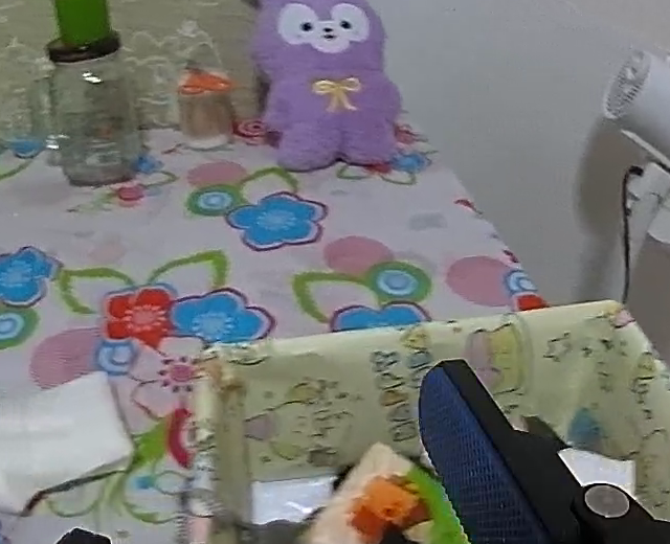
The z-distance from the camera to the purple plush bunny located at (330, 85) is 59.0cm.
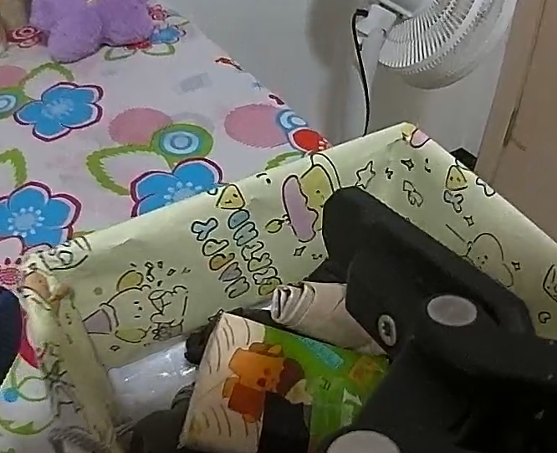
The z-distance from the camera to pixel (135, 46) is 50.8cm.
